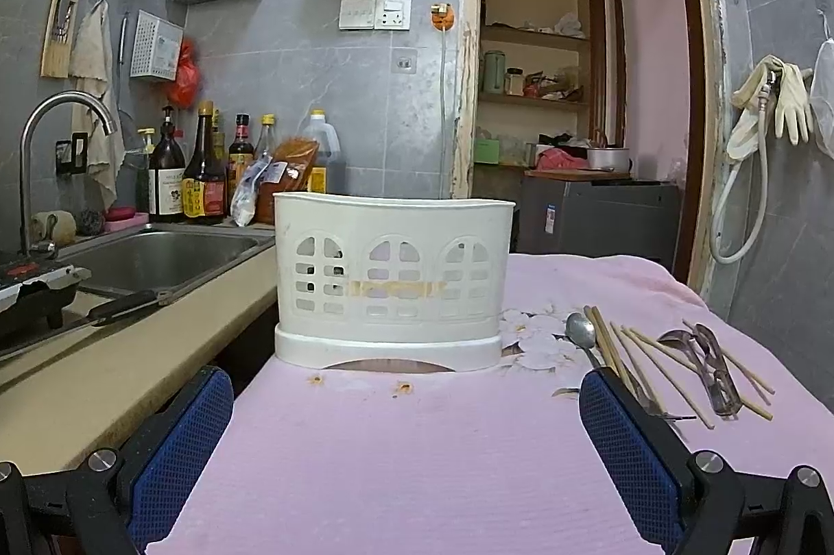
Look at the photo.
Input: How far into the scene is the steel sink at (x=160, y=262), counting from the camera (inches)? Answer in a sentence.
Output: The distance from the camera to the steel sink at (x=160, y=262) is 30 in.
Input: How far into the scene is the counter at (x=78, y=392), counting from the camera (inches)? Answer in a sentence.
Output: The distance from the camera to the counter at (x=78, y=392) is 8 in.
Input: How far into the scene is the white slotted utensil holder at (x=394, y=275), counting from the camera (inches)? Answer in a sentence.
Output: The distance from the camera to the white slotted utensil holder at (x=394, y=275) is 12 in.
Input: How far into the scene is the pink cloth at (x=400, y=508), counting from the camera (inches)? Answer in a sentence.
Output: The distance from the camera to the pink cloth at (x=400, y=508) is 7 in.
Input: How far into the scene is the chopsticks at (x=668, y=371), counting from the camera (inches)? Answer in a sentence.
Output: The distance from the camera to the chopsticks at (x=668, y=371) is 12 in.
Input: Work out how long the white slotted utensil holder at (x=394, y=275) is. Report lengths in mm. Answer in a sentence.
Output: The estimate for the length of the white slotted utensil holder at (x=394, y=275) is 177 mm.
